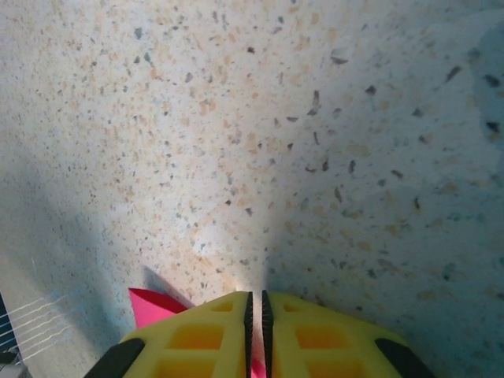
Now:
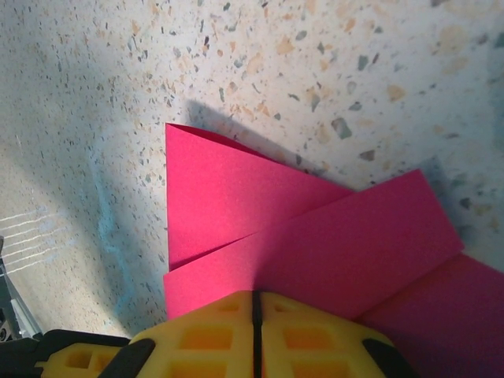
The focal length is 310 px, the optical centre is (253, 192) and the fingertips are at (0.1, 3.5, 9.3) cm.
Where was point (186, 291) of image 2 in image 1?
out of view
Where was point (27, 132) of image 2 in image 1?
[39, 257]
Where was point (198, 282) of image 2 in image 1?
out of view
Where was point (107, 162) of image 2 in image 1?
[97, 294]
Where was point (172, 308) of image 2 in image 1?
out of view
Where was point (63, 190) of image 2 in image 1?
[69, 304]
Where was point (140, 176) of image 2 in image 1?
[118, 308]
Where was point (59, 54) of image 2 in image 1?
[60, 220]
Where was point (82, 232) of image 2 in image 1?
[85, 337]
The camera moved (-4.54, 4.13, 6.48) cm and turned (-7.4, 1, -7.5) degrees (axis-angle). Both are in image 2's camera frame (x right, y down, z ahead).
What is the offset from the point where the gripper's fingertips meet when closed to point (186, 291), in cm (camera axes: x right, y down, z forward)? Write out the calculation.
Match in image 1: out of view, so can't triangulate
Depth by eye ≈ 11.0 cm
Right of the camera = (x - centre x) · depth / focal length = (186 - 253) · 11.0 / 310 = -2.4 cm
Down from the camera = (y - centre y) · depth / focal length = (291 - 192) · 11.0 / 310 = 3.5 cm
Offset = (right, down, depth) - fingertips = (-2.4, 3.5, 11.0) - (0.1, 3.5, 9.3) = (-2.5, 0.0, 1.7) cm
Between the fingers? maybe
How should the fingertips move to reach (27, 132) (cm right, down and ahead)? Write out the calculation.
Match in image 1: (39, 257)
Lens distortion: small
Corrected for the turn = (39, 257) rotated by (7.4, -1, 7.5) degrees = (30, 188)
Parallax in y = 188 - 132 = 56 px
Pixels from centre = 188 - 192 = -4 px
Depth = (focal length · move down - pixels from centre · move ahead) / parallax = (310 · 4.13 - (-4) · 6.48) / 56 = (1280.3 - (-25.92)) / 56 = 1306.22 / 56 = 23.3 cm
Right of the camera ≈ -17.2 cm
Down from the camera ≈ -4.6 cm
Offset = (right, down, depth) - fingertips = (-17.2, -4.6, 23.3) - (0.1, 3.5, 9.3) = (-17.3, -8.1, 14.0) cm
Between the fingers? no
